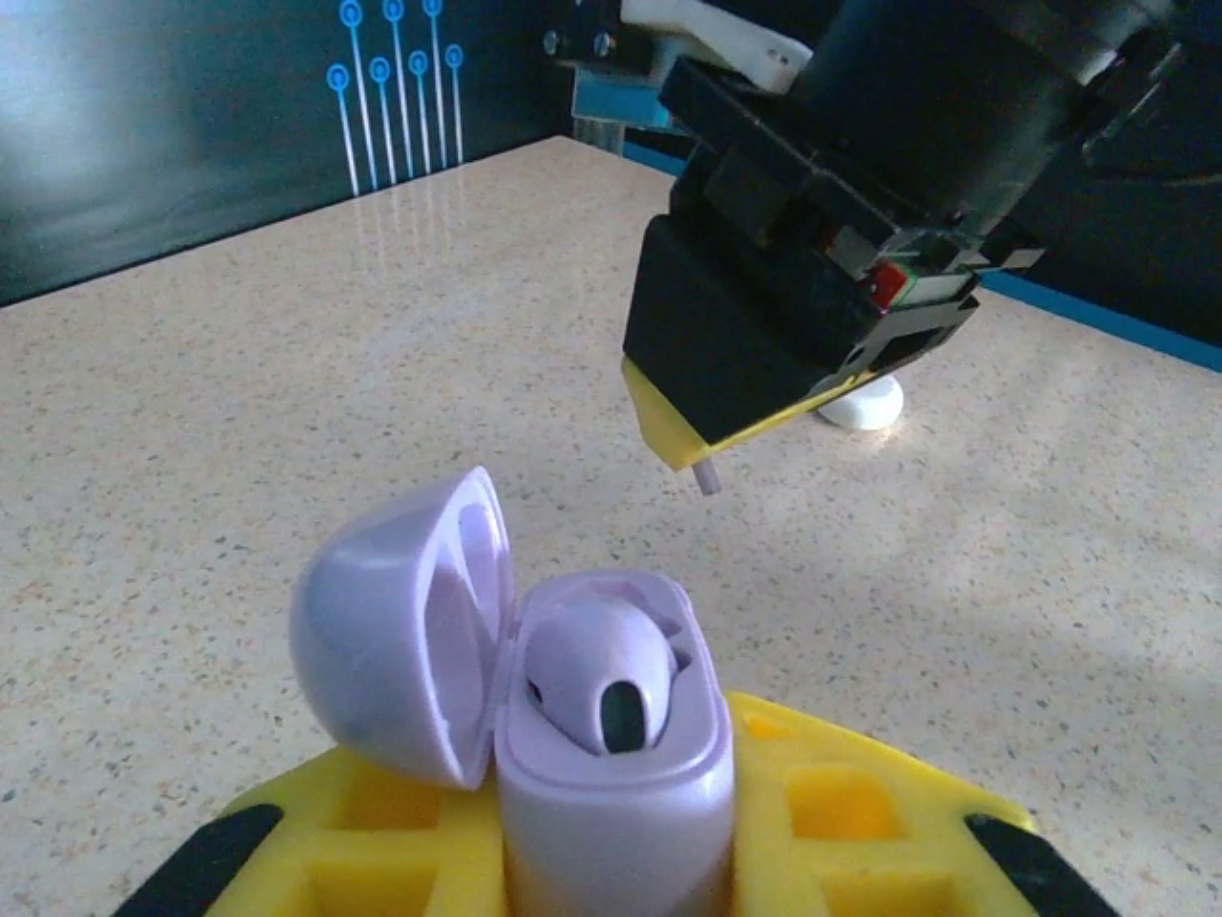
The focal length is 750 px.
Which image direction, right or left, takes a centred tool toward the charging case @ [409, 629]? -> left
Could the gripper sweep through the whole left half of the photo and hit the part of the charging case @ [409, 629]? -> yes
